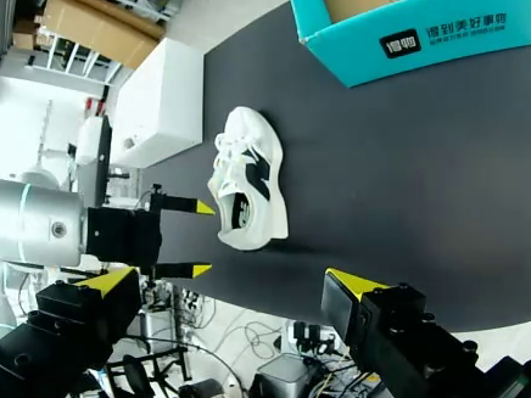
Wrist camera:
- Check whether the width of the shoe is under 30 centimetres. True or false?
- True.
- Could you estimate how far the shoebox is from the camera? Use cm.
- 22.1 centimetres.
